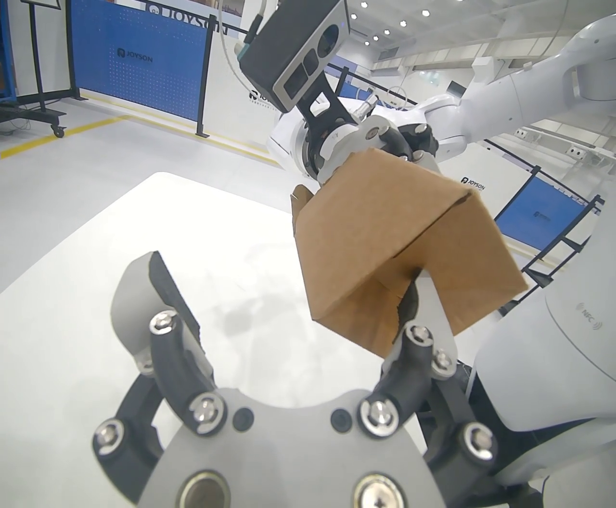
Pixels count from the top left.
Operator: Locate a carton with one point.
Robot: (385, 241)
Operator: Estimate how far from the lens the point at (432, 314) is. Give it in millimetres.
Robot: around 92 mm
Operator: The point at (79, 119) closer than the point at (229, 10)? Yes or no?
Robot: yes
